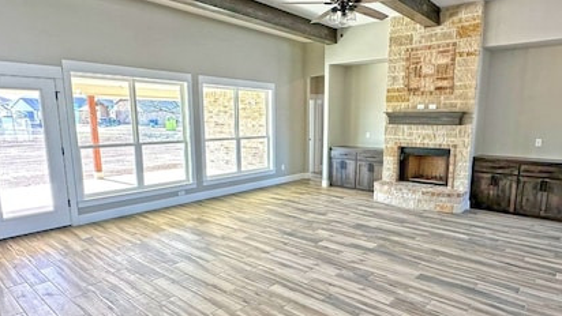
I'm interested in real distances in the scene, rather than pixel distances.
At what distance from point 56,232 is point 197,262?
7.96 feet

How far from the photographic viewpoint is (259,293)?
3050 mm

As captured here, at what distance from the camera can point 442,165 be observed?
250 inches

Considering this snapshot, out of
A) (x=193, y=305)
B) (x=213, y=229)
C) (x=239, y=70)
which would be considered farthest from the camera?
(x=239, y=70)

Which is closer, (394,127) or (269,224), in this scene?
(269,224)

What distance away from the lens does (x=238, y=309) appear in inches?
110

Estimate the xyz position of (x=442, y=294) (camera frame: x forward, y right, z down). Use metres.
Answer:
(2.95, 1.47, 1.24)

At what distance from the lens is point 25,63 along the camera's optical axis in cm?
462

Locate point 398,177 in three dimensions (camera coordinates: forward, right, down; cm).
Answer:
(649, 230, 40)

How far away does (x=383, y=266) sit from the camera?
3.55 meters

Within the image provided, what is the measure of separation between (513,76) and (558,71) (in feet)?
2.00

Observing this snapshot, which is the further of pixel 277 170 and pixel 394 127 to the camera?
pixel 277 170

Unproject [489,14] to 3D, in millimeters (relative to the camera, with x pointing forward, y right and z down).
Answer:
(5409, 3307, -2257)

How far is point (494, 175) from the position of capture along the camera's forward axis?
218 inches

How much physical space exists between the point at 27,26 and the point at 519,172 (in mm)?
7229

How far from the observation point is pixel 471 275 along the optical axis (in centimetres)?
329

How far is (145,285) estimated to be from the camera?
325cm

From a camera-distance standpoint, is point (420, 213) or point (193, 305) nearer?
point (193, 305)

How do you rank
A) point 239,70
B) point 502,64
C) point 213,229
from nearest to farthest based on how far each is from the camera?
1. point 213,229
2. point 502,64
3. point 239,70

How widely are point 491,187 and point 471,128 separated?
3.44 feet

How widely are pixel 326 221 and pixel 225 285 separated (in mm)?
2313

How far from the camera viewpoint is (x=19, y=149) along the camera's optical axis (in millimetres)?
4661

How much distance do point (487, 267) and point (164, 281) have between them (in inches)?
131
